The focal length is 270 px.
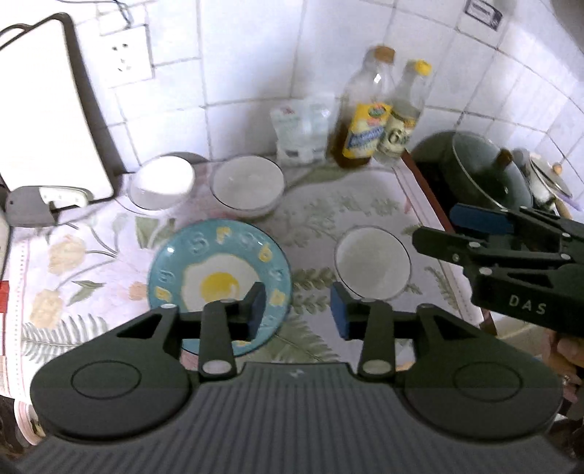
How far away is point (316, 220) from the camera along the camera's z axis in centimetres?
45.8

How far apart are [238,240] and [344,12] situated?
0.38 meters

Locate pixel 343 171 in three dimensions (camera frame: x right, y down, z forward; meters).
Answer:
(0.091, -0.112, 0.529)

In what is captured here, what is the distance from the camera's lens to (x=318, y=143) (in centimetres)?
48.4

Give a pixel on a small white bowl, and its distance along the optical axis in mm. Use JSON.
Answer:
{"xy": [372, 266], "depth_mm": 409}

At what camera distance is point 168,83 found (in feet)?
1.12

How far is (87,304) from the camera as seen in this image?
0.32 m

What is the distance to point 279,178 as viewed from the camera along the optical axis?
431 millimetres

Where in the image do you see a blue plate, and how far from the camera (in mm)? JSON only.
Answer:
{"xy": [219, 273], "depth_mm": 362}

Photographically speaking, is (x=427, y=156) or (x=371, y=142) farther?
(x=427, y=156)

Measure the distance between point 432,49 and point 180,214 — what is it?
0.55 meters

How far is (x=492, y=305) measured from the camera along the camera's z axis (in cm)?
9.8

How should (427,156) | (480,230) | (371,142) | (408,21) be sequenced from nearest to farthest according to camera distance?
(480,230) < (408,21) < (371,142) < (427,156)

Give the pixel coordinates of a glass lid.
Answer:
(485, 171)

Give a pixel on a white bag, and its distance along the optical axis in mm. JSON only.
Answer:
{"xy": [303, 131], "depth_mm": 455}

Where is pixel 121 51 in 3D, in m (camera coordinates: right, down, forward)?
(-0.246, -0.247, 0.262)

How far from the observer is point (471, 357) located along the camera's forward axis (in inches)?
2.21

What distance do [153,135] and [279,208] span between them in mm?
263

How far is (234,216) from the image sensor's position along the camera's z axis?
0.44 meters

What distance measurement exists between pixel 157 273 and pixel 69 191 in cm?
25.2

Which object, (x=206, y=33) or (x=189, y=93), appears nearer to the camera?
(x=206, y=33)

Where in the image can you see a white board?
(47, 109)
